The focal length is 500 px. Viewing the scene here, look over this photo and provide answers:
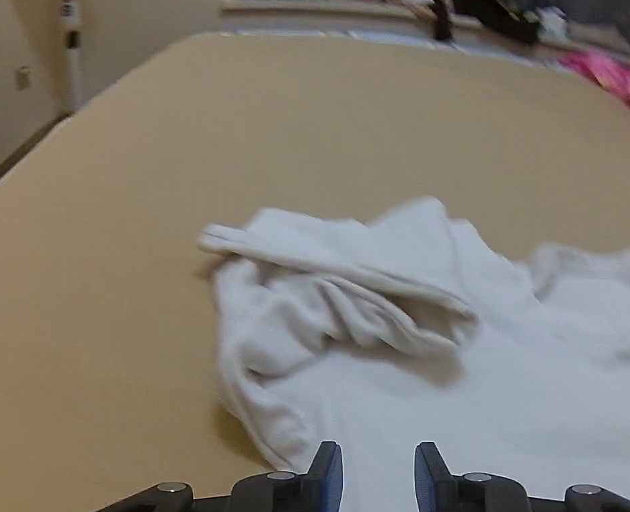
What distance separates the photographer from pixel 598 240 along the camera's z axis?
44.3 cm

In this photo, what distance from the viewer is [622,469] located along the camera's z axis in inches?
8.14

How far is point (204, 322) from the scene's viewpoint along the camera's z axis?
316 millimetres

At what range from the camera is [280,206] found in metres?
0.451

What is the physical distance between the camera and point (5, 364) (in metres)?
0.276

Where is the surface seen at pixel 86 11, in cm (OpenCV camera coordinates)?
(-93.1, -100.1, 169.2)

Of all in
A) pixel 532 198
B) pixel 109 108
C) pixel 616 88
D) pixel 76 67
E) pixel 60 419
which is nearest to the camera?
pixel 60 419

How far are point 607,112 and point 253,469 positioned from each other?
1096 millimetres

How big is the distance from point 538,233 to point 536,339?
0.611 feet

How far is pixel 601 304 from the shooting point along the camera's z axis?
0.314 meters

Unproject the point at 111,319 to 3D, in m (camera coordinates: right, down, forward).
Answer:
(-0.138, 0.039, 0.316)

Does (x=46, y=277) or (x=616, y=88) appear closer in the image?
(x=46, y=277)

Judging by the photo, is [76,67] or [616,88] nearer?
[616,88]

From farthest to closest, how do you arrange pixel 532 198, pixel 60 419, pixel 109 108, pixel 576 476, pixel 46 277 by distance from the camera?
pixel 109 108
pixel 532 198
pixel 46 277
pixel 60 419
pixel 576 476

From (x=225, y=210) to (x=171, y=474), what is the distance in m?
0.264

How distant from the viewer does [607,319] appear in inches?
11.82

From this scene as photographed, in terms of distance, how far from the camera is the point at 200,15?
1796mm

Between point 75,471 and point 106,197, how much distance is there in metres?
0.309

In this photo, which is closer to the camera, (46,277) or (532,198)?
(46,277)

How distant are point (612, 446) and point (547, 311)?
108 mm

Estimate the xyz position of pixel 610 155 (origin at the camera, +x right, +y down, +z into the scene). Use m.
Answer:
(0.461, -0.177, 0.691)

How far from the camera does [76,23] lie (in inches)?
63.58

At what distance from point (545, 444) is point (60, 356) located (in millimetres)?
289
